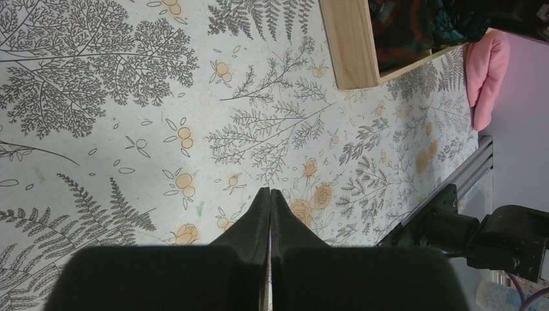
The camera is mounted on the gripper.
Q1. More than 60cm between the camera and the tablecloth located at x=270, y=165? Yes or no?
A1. no

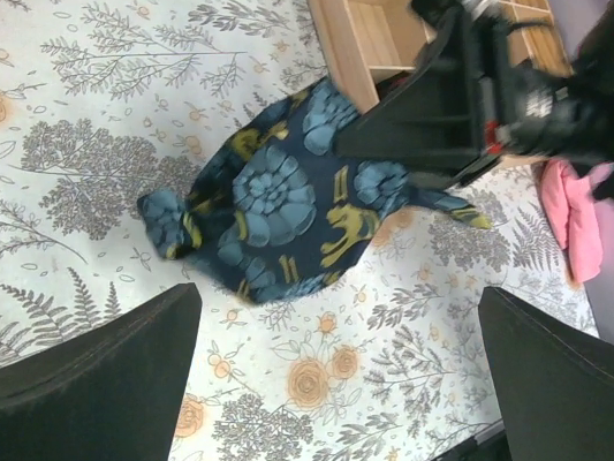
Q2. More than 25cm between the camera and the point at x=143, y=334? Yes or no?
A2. no

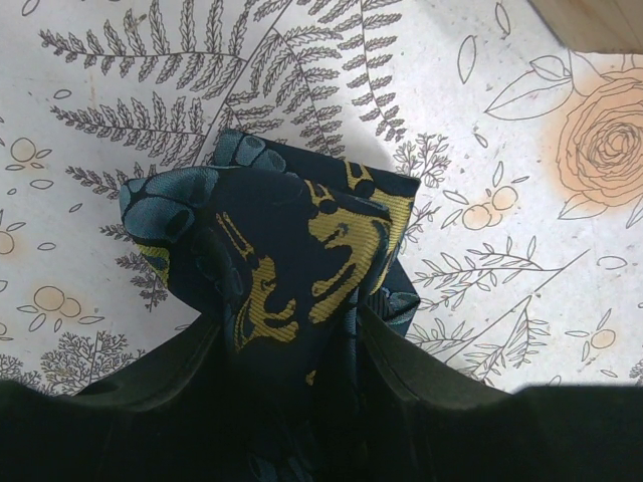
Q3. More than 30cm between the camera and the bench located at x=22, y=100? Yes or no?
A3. no

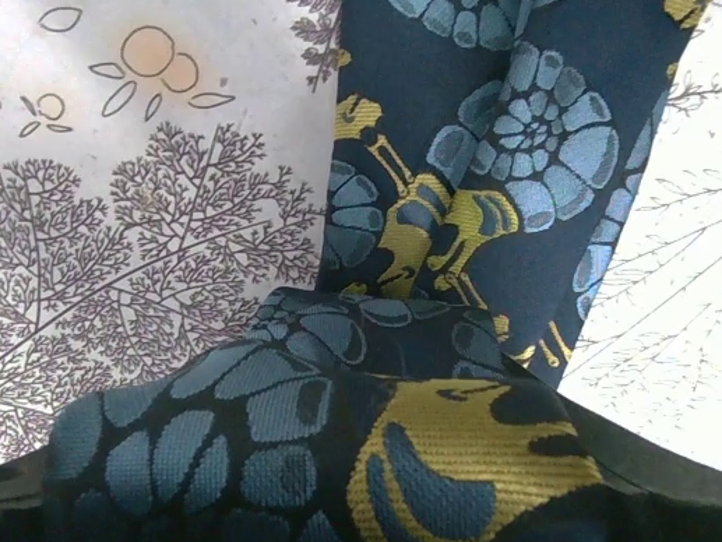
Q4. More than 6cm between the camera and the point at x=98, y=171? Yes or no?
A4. yes

